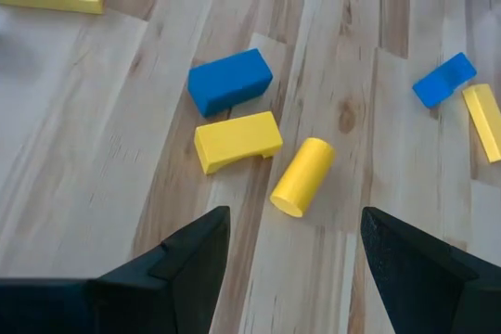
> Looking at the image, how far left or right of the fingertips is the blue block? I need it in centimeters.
left: 4cm
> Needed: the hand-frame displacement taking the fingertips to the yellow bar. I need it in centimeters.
left: 4cm, up: 0cm and forward: 12cm
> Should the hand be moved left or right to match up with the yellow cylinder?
right
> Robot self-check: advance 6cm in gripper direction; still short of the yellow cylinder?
yes
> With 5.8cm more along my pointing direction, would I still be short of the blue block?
yes
